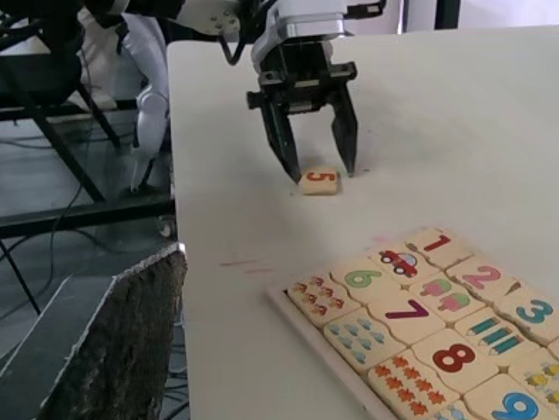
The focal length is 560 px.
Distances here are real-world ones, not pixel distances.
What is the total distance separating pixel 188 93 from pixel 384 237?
1.108 feet

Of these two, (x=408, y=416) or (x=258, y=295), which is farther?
(x=258, y=295)

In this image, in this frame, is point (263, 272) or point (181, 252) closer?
point (181, 252)

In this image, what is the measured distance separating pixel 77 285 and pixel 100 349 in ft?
0.037

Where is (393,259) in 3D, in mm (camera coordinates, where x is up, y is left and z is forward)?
(-30, -68, 328)

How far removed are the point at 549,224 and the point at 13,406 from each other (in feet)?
1.183

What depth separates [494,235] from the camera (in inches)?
13.66

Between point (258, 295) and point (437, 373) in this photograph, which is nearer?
point (437, 373)

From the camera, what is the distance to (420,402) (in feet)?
0.778

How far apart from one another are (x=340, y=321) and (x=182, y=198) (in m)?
0.182

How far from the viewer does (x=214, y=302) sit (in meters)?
0.312

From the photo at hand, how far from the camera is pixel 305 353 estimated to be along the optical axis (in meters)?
0.272

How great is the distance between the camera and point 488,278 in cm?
30.5

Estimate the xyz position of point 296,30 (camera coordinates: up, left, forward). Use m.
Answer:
(0.128, -0.012, 0.400)

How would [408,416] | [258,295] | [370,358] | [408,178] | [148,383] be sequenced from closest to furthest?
1. [148,383]
2. [408,416]
3. [370,358]
4. [258,295]
5. [408,178]

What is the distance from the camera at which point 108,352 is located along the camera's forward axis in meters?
0.071

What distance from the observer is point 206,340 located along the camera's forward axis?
0.286 meters

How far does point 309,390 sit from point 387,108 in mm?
357

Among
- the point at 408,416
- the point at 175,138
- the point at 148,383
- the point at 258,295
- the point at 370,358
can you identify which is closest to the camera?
the point at 148,383

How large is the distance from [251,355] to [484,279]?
0.137m

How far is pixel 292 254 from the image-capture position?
34.6cm

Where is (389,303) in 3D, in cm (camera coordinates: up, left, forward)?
(-5.1, -5.9, 29.4)

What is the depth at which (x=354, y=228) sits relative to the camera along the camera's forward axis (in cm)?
36.6
